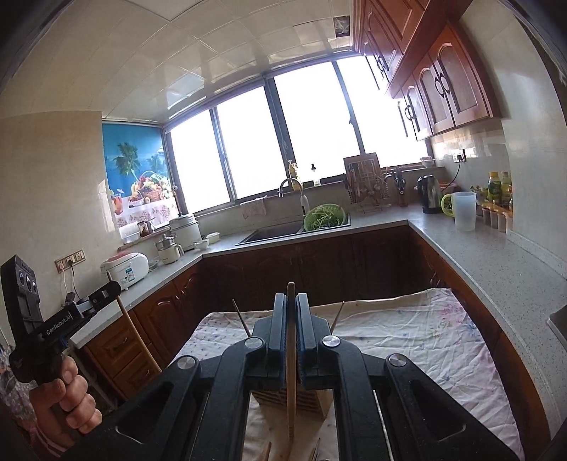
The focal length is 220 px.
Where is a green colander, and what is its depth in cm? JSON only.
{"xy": [329, 215], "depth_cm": 150.4}
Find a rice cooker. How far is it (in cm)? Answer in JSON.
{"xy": [127, 268], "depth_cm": 110.3}
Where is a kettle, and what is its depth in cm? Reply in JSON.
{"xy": [428, 184], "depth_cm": 107.0}
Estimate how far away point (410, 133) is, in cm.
132.7
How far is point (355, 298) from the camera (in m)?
1.359
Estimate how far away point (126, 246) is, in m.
1.401
